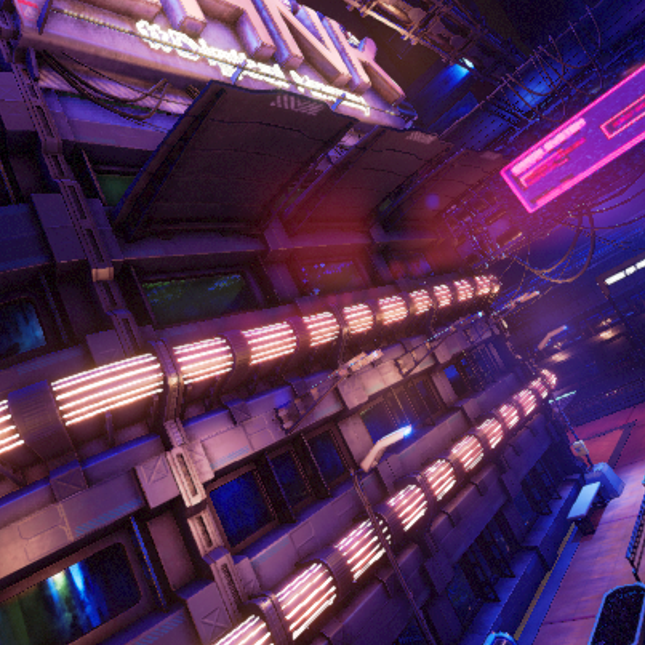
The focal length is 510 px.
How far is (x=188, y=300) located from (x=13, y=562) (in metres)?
5.95

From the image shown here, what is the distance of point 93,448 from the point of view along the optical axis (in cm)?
933

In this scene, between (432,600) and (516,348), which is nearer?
(432,600)

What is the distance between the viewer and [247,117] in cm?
968

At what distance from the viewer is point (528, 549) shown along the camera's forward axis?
15.9 m

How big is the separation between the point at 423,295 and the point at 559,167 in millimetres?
12106

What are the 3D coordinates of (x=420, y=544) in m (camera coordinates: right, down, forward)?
(2.42, 5.33, 12.61)

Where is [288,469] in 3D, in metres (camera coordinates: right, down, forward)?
(-0.70, 3.33, 12.13)

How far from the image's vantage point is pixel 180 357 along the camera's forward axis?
976 cm

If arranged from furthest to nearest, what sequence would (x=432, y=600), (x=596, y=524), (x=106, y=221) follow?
(x=596, y=524)
(x=432, y=600)
(x=106, y=221)

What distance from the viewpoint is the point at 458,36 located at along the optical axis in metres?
29.1

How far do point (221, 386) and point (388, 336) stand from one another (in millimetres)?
6470

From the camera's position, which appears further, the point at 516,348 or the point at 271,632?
the point at 516,348

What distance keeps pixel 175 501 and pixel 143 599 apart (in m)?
1.51

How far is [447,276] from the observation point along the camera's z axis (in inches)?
801

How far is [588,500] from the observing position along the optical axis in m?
16.9

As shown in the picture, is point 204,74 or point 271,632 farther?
point 204,74

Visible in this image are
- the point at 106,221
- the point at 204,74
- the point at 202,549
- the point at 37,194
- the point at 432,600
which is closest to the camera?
the point at 202,549

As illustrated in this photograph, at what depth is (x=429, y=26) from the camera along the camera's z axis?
27.2 meters

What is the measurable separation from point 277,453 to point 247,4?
13861mm

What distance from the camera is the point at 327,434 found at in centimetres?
1337

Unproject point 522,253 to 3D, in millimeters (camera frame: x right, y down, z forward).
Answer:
(24106, -8308, 58912)

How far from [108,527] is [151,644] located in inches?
72.8
